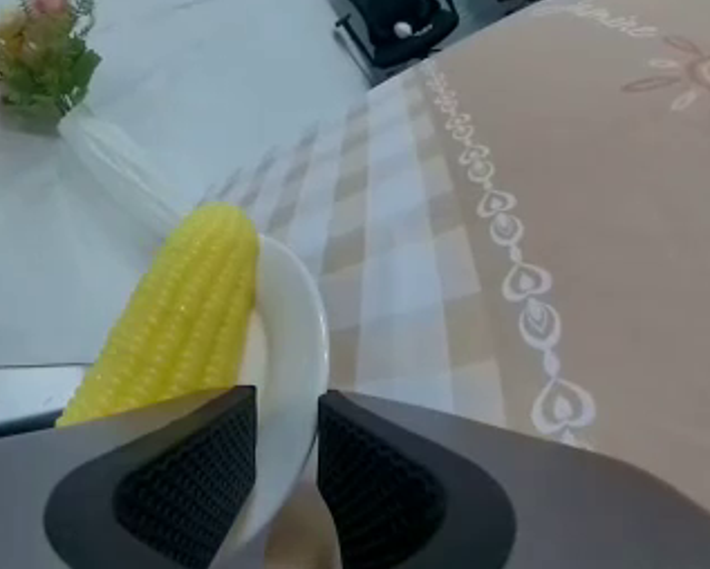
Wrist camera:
i need the depth for the spot at pixel (341, 88)
[a] 824 mm
[b] 1304 mm

[b]

Range to the spot at pixel (86, 86)?
[a] 245 mm
[b] 129 mm

[a]

Which is the far one, the spot at pixel (110, 218) or the spot at pixel (408, 193)?
[a] the spot at pixel (110, 218)
[b] the spot at pixel (408, 193)

[a]

Tell me: the spot at pixel (547, 278) or the spot at pixel (265, 175), which is nearer the camera?
[a] the spot at pixel (265, 175)
[b] the spot at pixel (547, 278)

[b]

How far does the camera sit from the spot at pixel (502, 68)?
[a] 149 mm
[b] 238 mm
[c] 382 mm

[b]

In the actual world, the spot at pixel (547, 278) is how far from the spot at pixel (86, 86)?
[a] 420 mm
[b] 88 mm
[c] 192 mm

[a]

